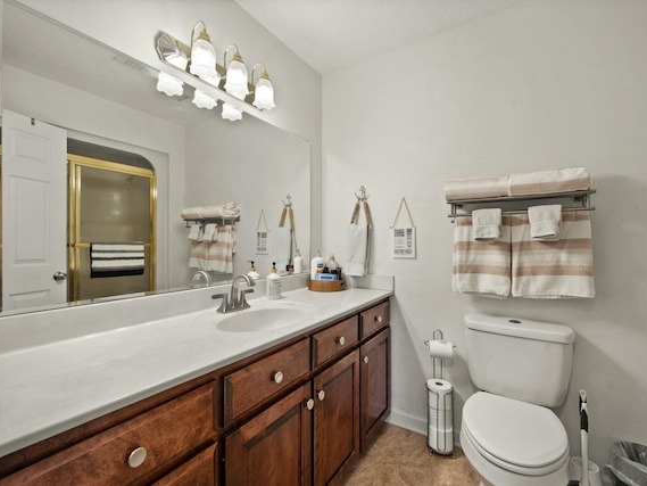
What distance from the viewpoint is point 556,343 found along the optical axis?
4.56 ft

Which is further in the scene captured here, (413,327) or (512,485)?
(413,327)

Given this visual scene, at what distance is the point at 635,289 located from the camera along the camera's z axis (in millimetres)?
1388

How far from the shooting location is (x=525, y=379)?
142cm

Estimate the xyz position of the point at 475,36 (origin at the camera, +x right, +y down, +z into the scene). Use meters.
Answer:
(0.89, -1.20, 1.75)

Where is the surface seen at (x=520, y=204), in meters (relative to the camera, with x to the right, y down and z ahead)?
(1.04, -0.20, 1.59)

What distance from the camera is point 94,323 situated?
3.46 ft

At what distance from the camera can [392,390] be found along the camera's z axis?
200 cm

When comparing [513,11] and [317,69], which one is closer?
[513,11]

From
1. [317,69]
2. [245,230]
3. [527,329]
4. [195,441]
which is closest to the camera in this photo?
[195,441]

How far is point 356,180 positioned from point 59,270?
1.69 meters

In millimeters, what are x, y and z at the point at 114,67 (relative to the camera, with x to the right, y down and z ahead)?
(-815, -681, 1165)

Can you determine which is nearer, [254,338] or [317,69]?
[254,338]

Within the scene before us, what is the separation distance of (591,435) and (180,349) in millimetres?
1933

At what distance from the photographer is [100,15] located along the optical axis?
43.7 inches

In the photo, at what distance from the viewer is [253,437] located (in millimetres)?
934

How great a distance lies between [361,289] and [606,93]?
5.36ft

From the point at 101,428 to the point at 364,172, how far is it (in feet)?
6.19

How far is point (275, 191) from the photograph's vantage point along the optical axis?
6.48 feet

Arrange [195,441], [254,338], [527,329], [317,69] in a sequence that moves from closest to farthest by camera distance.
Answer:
[195,441] < [254,338] < [527,329] < [317,69]

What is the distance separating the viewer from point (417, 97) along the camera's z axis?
1926 mm

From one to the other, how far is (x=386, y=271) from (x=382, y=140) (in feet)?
2.92

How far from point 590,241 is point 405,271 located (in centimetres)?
92
